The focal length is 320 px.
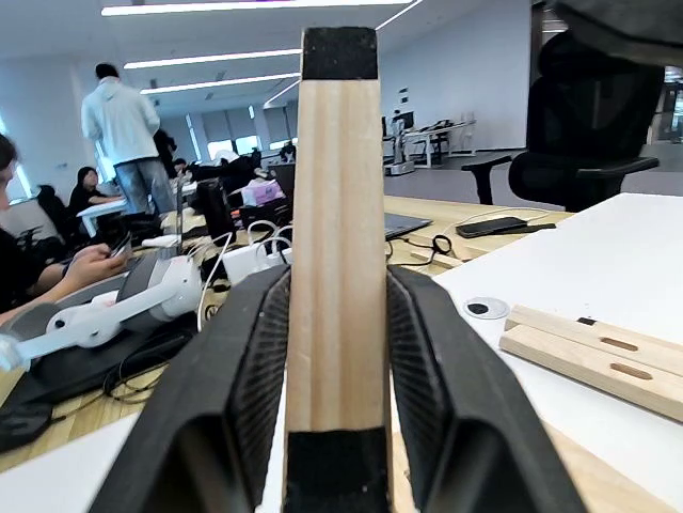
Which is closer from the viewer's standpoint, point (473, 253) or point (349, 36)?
point (349, 36)

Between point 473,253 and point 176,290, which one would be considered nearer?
point 176,290

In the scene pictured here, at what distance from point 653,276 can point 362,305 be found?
55.7 centimetres

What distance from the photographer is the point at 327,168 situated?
0.331 ft

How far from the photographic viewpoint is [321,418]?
81mm

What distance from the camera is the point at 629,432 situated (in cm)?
25.5

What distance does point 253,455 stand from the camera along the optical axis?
62 millimetres

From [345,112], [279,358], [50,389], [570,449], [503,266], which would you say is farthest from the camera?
[503,266]

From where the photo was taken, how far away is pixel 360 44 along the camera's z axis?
11.0 centimetres

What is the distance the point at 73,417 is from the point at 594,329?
2.022 ft

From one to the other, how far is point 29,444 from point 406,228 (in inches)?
31.12

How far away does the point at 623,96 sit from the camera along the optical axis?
106.1 cm

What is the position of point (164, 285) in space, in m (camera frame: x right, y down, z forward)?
(-0.266, 0.032, 0.495)

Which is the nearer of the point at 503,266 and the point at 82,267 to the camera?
the point at 503,266

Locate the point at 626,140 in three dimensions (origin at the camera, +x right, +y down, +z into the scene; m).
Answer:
(0.968, -0.416, 1.080)

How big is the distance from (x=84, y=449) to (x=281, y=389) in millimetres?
394

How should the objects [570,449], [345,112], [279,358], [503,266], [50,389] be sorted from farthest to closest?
[503,266], [50,389], [570,449], [345,112], [279,358]

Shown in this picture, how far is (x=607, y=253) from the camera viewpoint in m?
0.528

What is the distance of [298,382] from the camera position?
0.084 metres

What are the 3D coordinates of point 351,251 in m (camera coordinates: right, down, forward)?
(0.004, -0.004, 0.094)

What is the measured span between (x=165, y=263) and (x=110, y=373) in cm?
18.3

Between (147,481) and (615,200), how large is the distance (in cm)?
99.3

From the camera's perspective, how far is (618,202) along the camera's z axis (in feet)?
2.414
